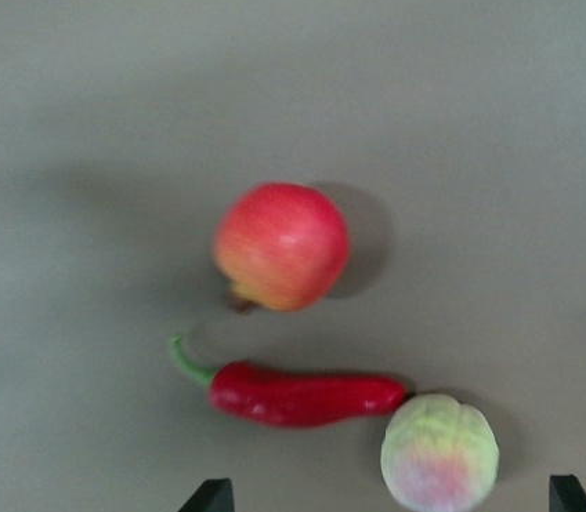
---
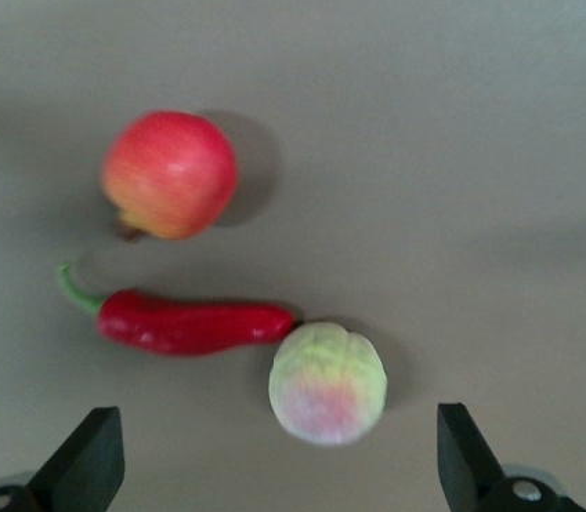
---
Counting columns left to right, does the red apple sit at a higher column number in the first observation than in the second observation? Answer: yes
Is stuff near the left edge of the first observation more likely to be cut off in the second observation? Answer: yes
